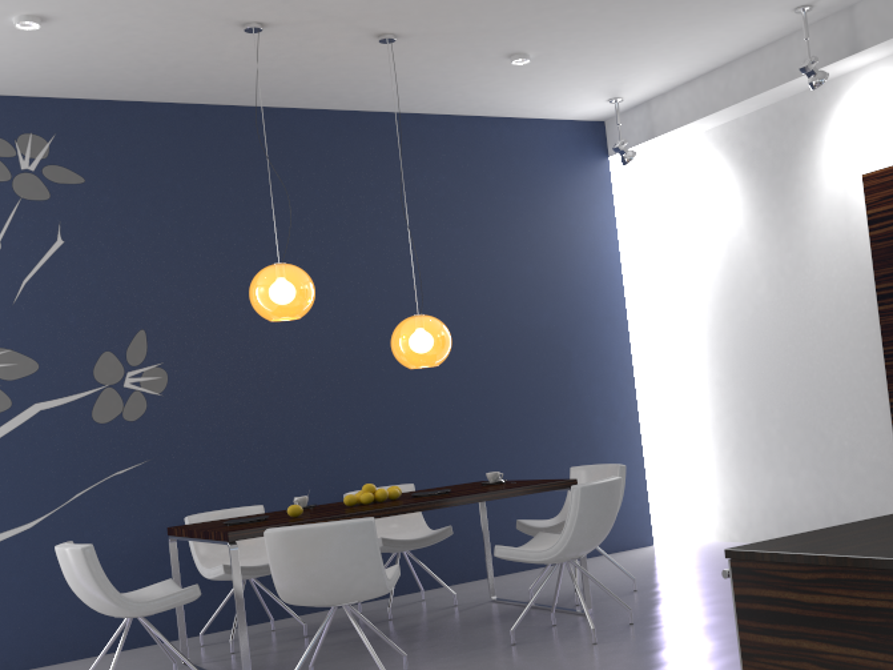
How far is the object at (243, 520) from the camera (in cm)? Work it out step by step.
Edge pixels: (224, 523), (267, 516)
Actual size ≈ 23.2 cm
Size in pixels = √((267 - 224)² + (523 - 516)²) = 44 px
Focal length ≈ 1180 px
Depth = focal length × actual size / size in pixels = 1180 × 23.2 / 44 = 622.2 cm
